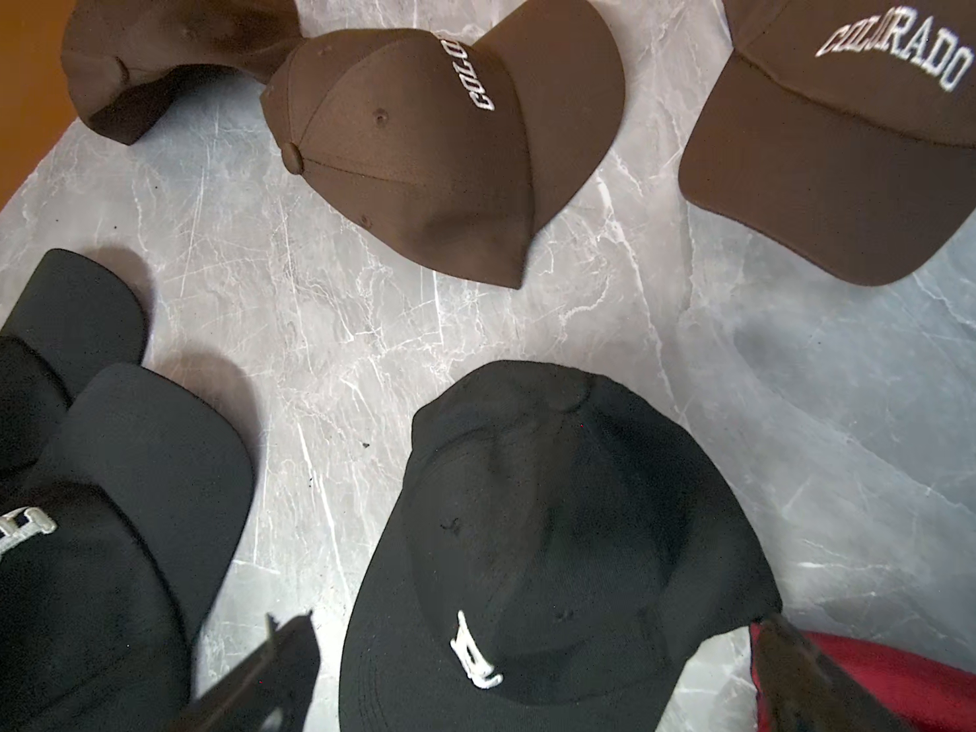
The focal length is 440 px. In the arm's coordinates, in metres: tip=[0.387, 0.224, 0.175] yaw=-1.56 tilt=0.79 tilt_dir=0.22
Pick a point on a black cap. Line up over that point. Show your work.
Black cap: pixel (62, 596)
Spot straight below the gripper: (577, 598)
Offset right in the picture ≈ -0.303 m
Offset up in the picture ≈ -0.013 m
Picture right, in the arm's axes = (cos(yaw), sin(yaw)) = (cos(-1.56), sin(-1.56)) = (0.011, -1.000)
Picture up, in the arm's axes = (-sin(yaw), cos(yaw)) = (1.000, 0.011)
Move = offset right × picture right + offset up × picture up = -0.303 × (0.011, -1.000) + (-0.013) × (1.000, 0.011) = (-0.016, 0.303) m
Goal = tip + move = (0.387, 0.224) + (-0.016, 0.303) = (0.371, 0.527) m
Length of the move = √((-0.016)² + 0.303²) = 0.303 m
Lined up before the move (within 0.02 m)? 0.303 ≥ 0.02, so no
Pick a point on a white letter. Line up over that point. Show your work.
White letter: pixel (965, 56)
Spot straight below the gripper: (577, 598)
Offset right in the picture ≈ 0.188 m
Offset up in the picture ≈ 0.226 m
Picture right, in the arm's axes = (cos(yaw), sin(yaw)) = (cos(-1.56), sin(-1.56)) = (0.011, -1.000)
Picture up, in the arm's axes = (-sin(yaw), cos(yaw)) = (1.000, 0.011)
Move = offset right × picture right + offset up × picture up = 0.188 × (0.011, -1.000) + 0.226 × (1.000, 0.011) = (0.228, -0.186) m
Goal = tip + move = (0.387, 0.224) + (0.228, -0.186) = (0.615, 0.038) m
Length of the move = √(0.228² + (-0.186)²) = 0.294 m
Lined up before the move (within 0.02 m)? 0.294 ≥ 0.02, so no
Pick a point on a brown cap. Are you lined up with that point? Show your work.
Brown cap: pixel (450, 141)
Spot straight below the gripper: (577, 598)
Offset right in the picture ≈ -0.071 m
Offset up in the picture ≈ 0.221 m
Picture right, in the arm's axes = (cos(yaw), sin(yaw)) = (cos(-1.56), sin(-1.56)) = (0.011, -1.000)
Picture up, in the arm's axes = (-sin(yaw), cos(yaw)) = (1.000, 0.011)
Move = offset right × picture right + offset up × picture up = -0.071 × (0.011, -1.000) + 0.221 × (1.000, 0.011) = (0.220, 0.073) m
Goal = tip + move = (0.387, 0.224) + (0.220, 0.073) = (0.607, 0.297) m
Length of the move = √(0.220² + 0.073²) = 0.232 m
Lined up (within 0.02 m)? 0.232 ≥ 0.02, so no
